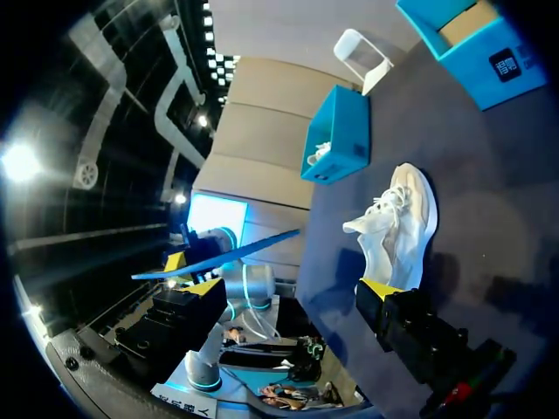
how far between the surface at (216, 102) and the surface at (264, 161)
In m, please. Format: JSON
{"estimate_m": 4.25}
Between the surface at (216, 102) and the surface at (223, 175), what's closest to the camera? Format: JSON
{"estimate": "surface at (223, 175)"}
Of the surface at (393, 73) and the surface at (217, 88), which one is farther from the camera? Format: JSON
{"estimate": "surface at (217, 88)"}
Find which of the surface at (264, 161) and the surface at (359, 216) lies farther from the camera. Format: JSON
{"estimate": "surface at (264, 161)"}
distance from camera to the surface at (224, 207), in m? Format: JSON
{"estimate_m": 1.95}
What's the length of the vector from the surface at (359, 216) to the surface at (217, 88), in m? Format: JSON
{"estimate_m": 6.14}
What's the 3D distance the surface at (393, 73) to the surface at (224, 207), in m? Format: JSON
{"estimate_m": 1.93}
